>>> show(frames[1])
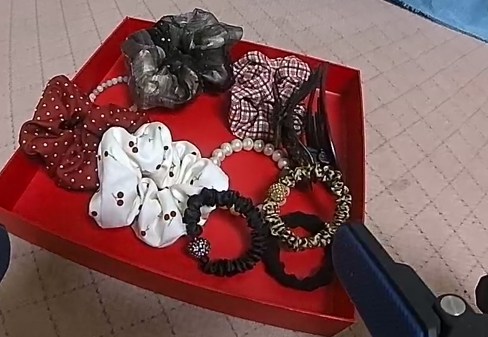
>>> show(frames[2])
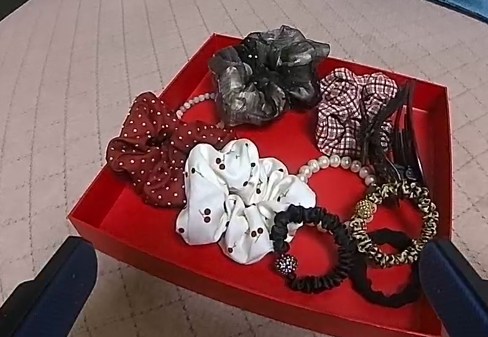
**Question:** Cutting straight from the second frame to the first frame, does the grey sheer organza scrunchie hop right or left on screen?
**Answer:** left

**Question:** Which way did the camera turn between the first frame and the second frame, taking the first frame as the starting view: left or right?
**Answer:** left

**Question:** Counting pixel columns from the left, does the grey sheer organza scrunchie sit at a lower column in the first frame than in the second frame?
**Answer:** yes

